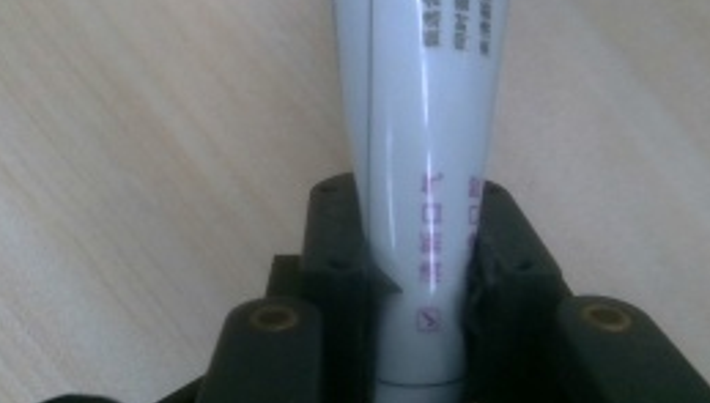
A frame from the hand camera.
[request] If you measured straight from the white toothpaste tube @ (426, 58) to the point at (124, 338) with a ruler, what would you get? Roughly is fine. Tell me briefly.
[reply] They're about 11 cm apart.
[request] which of the point at (267, 157) and the white toothpaste tube @ (426, 58) does the camera see from farther away
Tell me briefly.
[reply] That's the point at (267, 157).
[request] distance camera the point at (6, 256)
Roughly is fine. Tell me briefly.
[reply] Somewhere near 15 cm.
[request] how much farther is the point at (190, 20) compared to the point at (374, 215)
Roughly is fine. Tell me briefly.
[reply] About 6 cm further away.
[request] What depth would a depth sensor at the camera report for the point at (100, 286)? Roughly is fine. Tell me briefly.
[reply] Depth: 15 cm.
[request] How far into the scene is the point at (124, 338), counting from the camera? Roughly is fine. Tell me briefly.
[reply] I'd say 15 cm.
[request] What's the range from the camera to the point at (119, 379)? Roughly is fine. Tell me briefly.
[reply] Its depth is about 15 cm.
